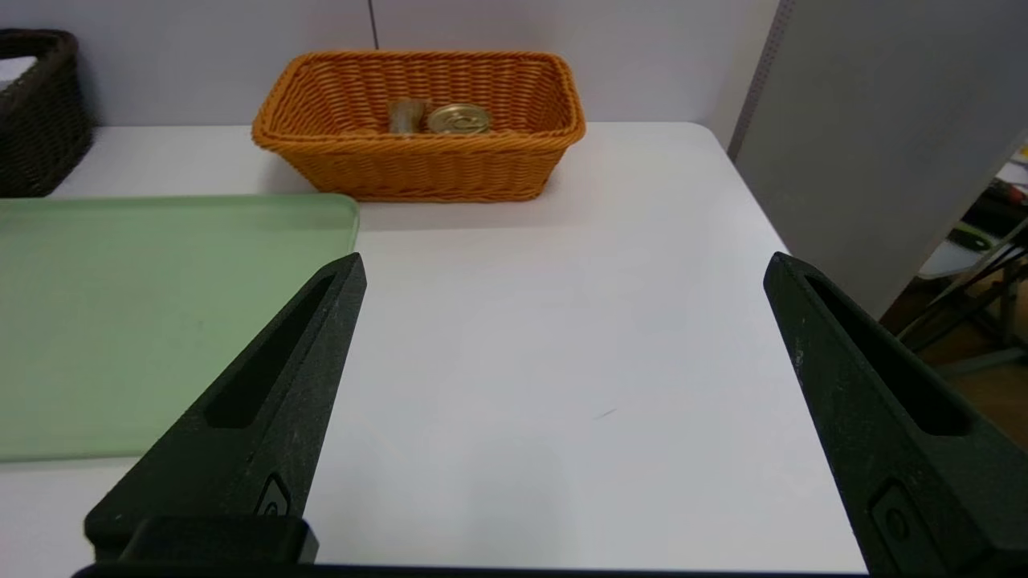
Prompt: Which lies at a shorter distance from the camera: the orange basket seen at (x=418, y=160) or the grey partition seen at (x=867, y=120)? Tell me briefly.
Response: The nearer one is the orange basket.

Prompt: What distance separates the grey partition seen at (x=867, y=120) from the orange basket seen at (x=418, y=160)? I need it in millimetres. Tell me briefly.
Response: roughly 693 mm

Prompt: Can u tell how long the orange basket seen at (x=418, y=160) is
I need it in millimetres. Tell me briefly.
Response: close to 290 mm

